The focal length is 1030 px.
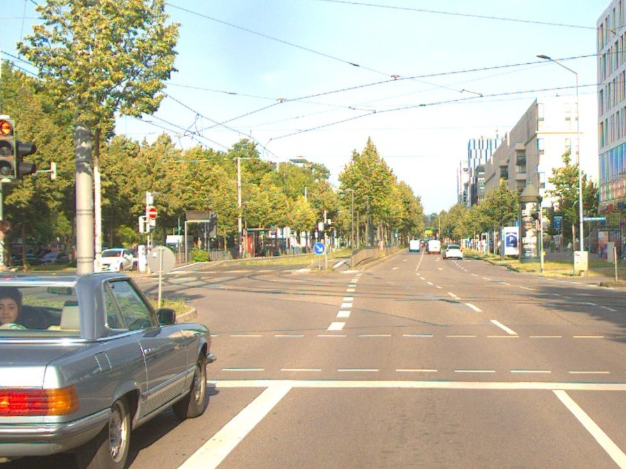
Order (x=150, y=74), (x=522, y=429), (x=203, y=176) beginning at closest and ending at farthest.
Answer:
1. (x=522, y=429)
2. (x=150, y=74)
3. (x=203, y=176)

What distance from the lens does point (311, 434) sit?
8496mm

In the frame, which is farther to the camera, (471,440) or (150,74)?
(150,74)

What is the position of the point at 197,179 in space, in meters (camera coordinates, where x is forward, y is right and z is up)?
(74.89, -8.16, 3.70)

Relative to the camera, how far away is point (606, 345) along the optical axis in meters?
15.1

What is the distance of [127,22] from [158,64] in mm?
891

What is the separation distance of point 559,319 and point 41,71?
34.8ft

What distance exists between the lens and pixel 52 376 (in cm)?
597

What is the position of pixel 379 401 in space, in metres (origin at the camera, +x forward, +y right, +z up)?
(10.05, 0.65, -1.56)

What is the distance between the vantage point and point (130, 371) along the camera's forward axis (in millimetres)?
6881

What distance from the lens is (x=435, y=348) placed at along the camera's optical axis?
15.0m

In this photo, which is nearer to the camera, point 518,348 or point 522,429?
point 522,429

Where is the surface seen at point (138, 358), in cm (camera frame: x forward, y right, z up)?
(707, -116, -80)

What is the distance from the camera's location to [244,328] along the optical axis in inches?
736

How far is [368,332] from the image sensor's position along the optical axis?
17673mm

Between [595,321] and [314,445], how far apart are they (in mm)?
12548

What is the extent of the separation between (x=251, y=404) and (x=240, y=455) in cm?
247

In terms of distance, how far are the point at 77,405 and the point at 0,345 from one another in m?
0.80

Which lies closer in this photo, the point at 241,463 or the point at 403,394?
the point at 241,463

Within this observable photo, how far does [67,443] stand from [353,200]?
67890 mm

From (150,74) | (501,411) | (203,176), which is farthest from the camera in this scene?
(203,176)

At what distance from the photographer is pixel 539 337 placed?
16.4m

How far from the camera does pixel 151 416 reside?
7586mm
